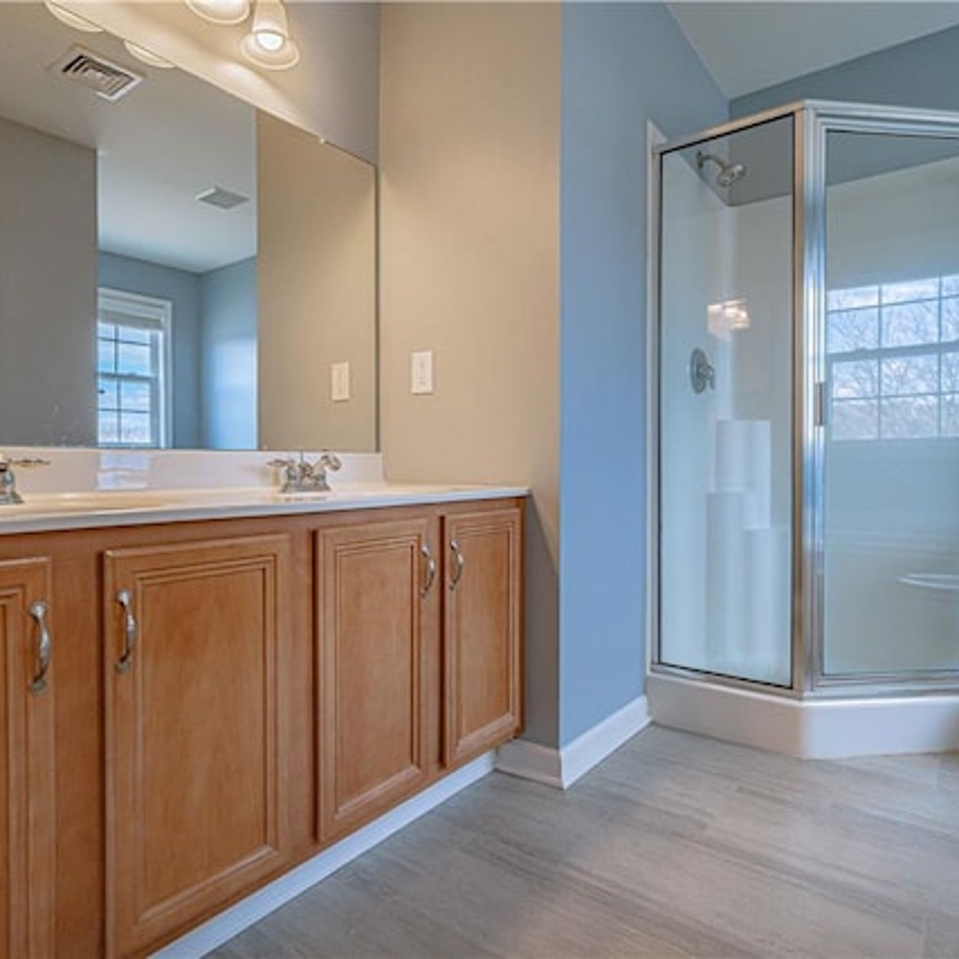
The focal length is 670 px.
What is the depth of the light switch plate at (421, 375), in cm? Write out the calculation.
Endpoints: (422, 350), (422, 395)
Physical size: about 14.4 cm
Apparent size = 395 - 350 = 45 px
Distance = focal length * physical size / apparent size = 670 * 14.4 / 45 = 214.4 cm
